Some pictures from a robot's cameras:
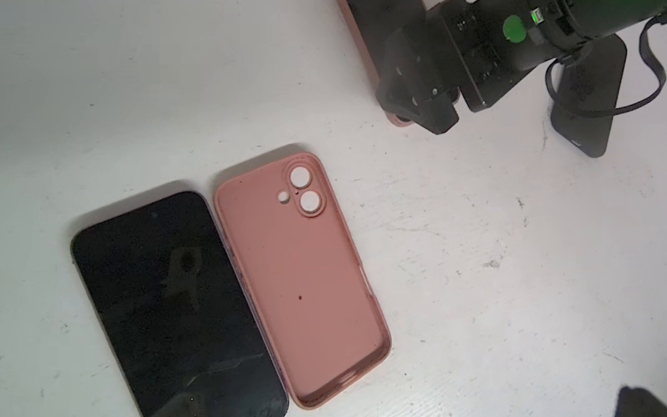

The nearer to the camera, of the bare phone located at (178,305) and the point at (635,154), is the bare phone located at (178,305).
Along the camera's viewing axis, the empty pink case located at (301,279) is thirty centimetres out.
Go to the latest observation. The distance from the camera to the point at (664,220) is forty-three centimetres.
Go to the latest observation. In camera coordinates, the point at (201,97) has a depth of thirty centimetres.
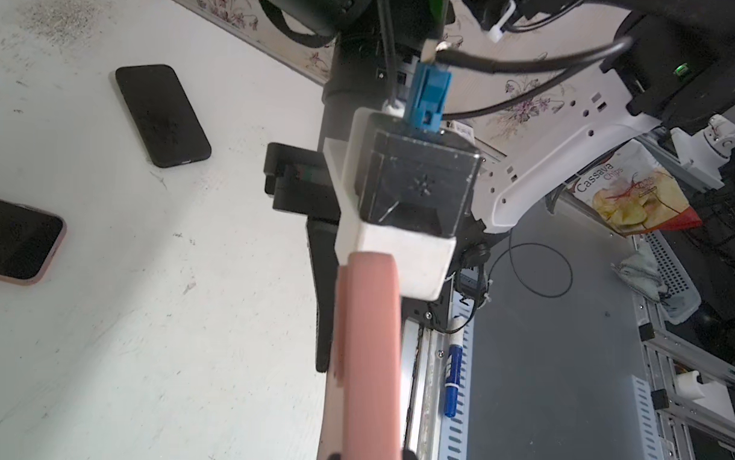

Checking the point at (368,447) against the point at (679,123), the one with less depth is the point at (368,447).
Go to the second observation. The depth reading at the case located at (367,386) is eight centimetres.
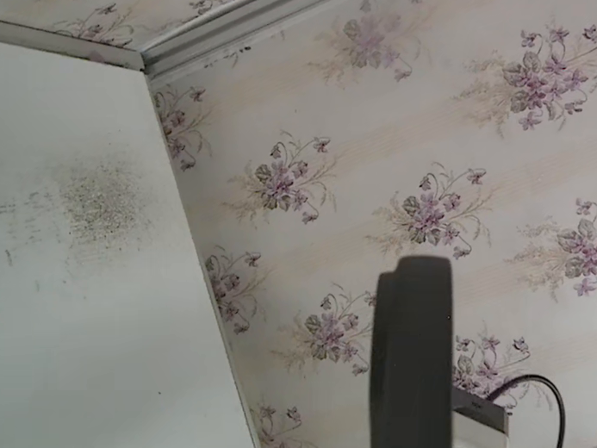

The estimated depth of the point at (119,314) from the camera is sixty-six centimetres.
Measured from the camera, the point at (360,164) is eighty centimetres away.
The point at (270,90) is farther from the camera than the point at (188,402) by twelve centimetres.
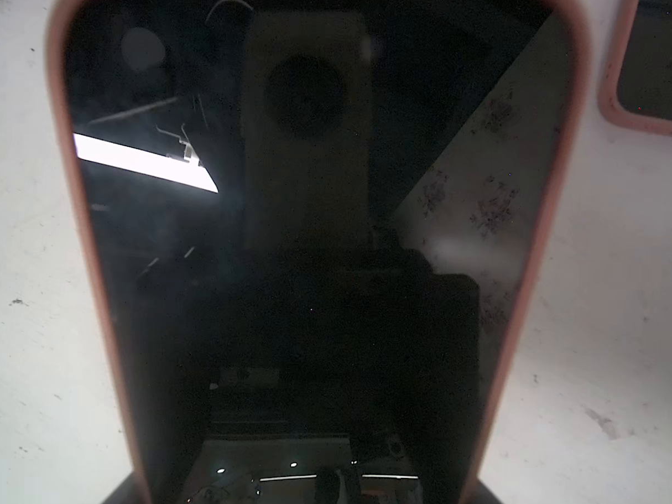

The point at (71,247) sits twenty centimetres from the camera.
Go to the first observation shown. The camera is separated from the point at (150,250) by twenty-eight centimetres.
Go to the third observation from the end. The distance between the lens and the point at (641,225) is eighty-two centimetres.
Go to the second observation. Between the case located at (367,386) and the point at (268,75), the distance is sixty-seven centimetres.
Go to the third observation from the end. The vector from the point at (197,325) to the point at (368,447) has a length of forty-two centimetres.
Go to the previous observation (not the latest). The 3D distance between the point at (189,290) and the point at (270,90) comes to twenty-eight centimetres.
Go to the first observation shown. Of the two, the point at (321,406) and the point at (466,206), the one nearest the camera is the point at (321,406).
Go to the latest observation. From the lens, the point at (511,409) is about nineteen centimetres away.
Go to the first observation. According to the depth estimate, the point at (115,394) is twenty-seven centimetres from the camera.
